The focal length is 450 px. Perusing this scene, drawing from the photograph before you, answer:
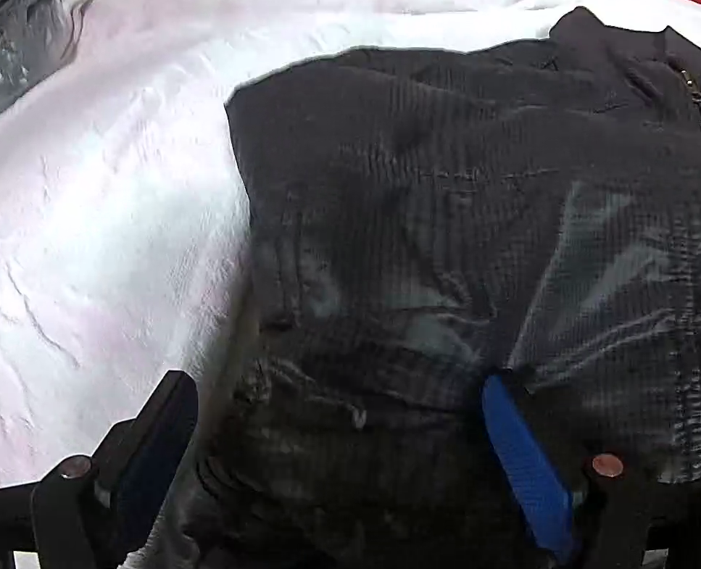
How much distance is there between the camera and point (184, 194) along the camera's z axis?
203mm

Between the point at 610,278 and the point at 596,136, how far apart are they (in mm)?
60

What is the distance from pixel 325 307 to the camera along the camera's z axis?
0.392 ft

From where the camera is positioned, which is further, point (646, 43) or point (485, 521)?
point (646, 43)

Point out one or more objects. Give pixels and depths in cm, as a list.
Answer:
- white blanket (49, 233): 20.1 cm
- large black quilted jacket (484, 211): 12.9 cm

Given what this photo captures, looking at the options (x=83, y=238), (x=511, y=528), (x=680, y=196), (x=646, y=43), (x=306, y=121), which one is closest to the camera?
(x=511, y=528)

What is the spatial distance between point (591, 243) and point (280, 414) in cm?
10.0

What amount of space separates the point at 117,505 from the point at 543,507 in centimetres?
7.7

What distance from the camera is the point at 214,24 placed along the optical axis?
0.35m

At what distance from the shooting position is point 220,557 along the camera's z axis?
97 mm

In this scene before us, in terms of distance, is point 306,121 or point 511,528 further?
point 306,121

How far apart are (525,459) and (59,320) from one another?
19.2 centimetres

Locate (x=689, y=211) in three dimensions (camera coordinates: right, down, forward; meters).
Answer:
(0.115, -0.023, 0.117)

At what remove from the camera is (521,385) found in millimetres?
100

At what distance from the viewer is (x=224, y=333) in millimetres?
161

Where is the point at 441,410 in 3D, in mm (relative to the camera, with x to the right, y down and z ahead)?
(23, 32, 109)

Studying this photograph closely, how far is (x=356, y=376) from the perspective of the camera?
0.11 m

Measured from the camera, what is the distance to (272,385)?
116 millimetres
